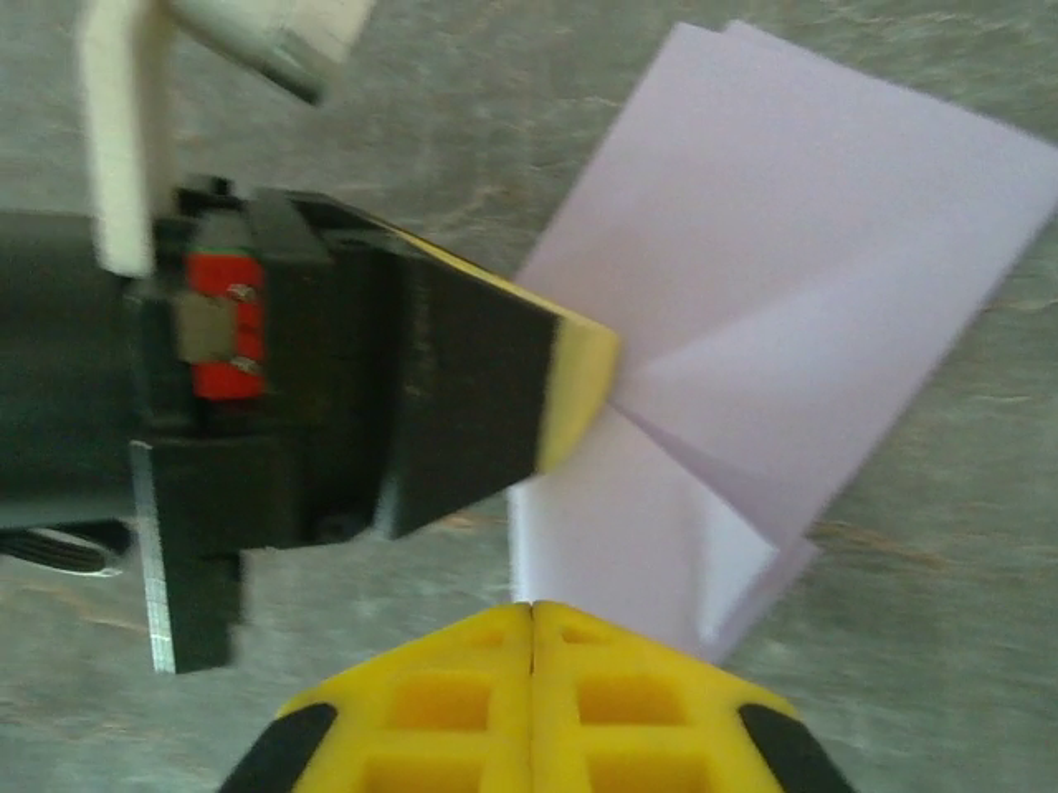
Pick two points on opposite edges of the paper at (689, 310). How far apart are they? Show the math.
Actual span ≈ 10.1 cm
Edge pixels: (552, 223), (883, 434)
Span in the image = √((883 − 552)² + (434 − 223)²) = 393 px
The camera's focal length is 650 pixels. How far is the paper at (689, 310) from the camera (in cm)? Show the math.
Depth = focal length × actual span / span in the image = 650 × 10.1 / 393 = 16.7 cm
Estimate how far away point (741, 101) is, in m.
0.169
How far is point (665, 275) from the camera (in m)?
0.169
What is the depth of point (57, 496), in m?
0.103
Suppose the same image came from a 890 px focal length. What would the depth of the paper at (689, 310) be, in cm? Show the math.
Depth = focal length × actual span / span in the image = 890 × 10.1 / 393 = 22.9 cm
